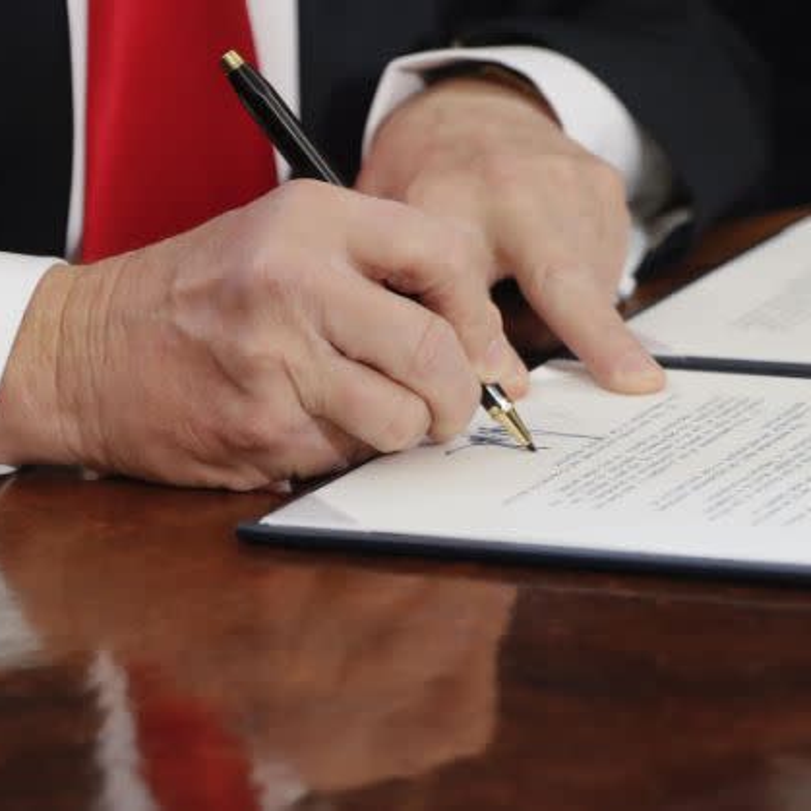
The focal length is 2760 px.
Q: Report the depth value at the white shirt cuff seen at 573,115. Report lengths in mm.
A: 783 mm
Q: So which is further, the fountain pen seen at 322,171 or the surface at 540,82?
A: the surface at 540,82
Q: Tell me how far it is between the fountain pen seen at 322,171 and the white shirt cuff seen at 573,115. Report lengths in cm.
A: 15.2 cm
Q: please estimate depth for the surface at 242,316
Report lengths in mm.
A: 596 mm
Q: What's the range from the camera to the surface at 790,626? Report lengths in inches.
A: 20.2 in
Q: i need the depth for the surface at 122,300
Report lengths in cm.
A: 61.9 cm
